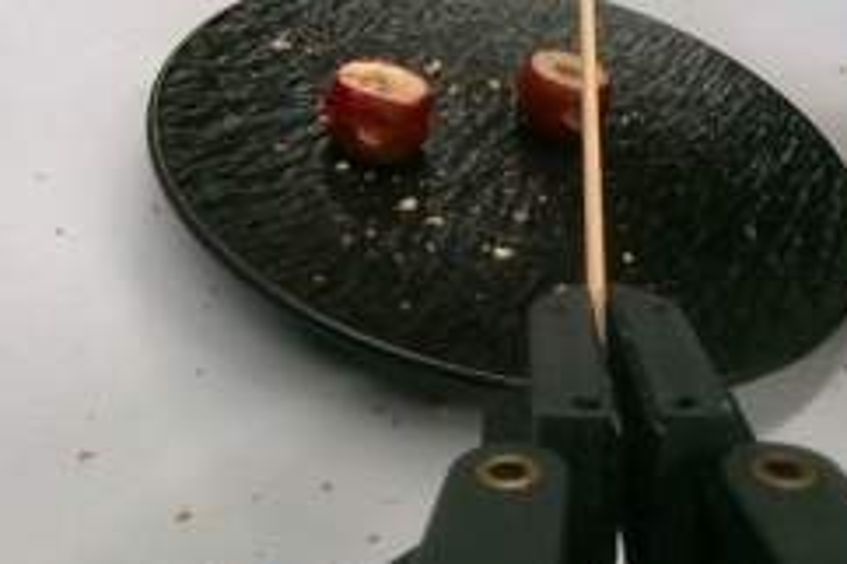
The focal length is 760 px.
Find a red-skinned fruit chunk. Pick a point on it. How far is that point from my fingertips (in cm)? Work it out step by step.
Where the fingertips would meet: pixel (583, 359), depth ≈ 11.4 cm
Red-skinned fruit chunk: pixel (376, 103), depth ≈ 20.4 cm
Ahead = object depth − fingertip depth = 20.4 − 11.4 = 9.0 cm
Right of the fingertips ≈ -4.8 cm
Down from the fingertips ≈ -6.3 cm
Distance = √(ahead² + right² + down²) = √(9.0² + (-4.8)² + (-6.3)²) = 12.0 cm
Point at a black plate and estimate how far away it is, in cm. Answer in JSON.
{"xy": [736, 225], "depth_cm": 22.8}
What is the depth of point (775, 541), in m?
0.061
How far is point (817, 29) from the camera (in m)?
0.393
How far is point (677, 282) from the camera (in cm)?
20.5
